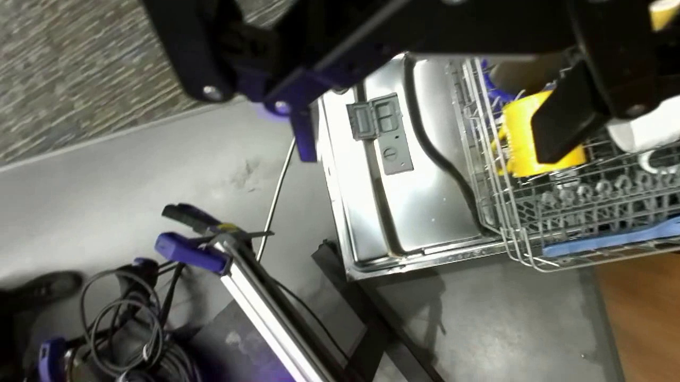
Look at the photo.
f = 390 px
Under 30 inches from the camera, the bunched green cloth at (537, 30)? bunched green cloth not found
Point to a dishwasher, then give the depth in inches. (441, 203), 18 inches
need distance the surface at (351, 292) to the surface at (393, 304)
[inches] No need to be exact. roughly 2 inches
